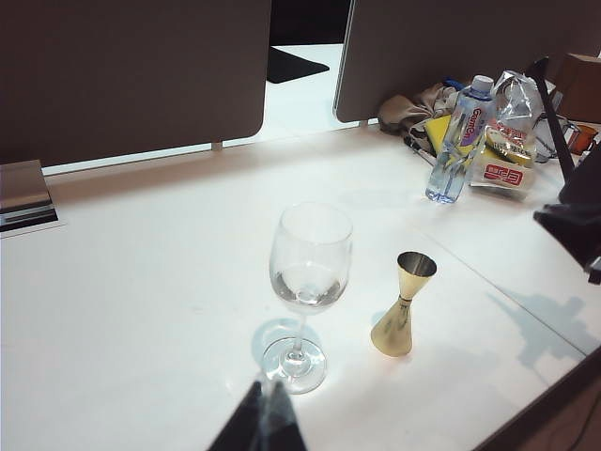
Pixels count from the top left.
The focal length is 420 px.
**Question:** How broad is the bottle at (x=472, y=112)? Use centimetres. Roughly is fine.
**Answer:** 6 cm

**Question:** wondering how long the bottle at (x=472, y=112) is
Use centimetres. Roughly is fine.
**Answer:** 24 cm

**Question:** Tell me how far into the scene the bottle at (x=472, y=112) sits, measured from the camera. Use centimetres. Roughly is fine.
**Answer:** 72 cm

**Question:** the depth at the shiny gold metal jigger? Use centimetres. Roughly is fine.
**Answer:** 52 cm

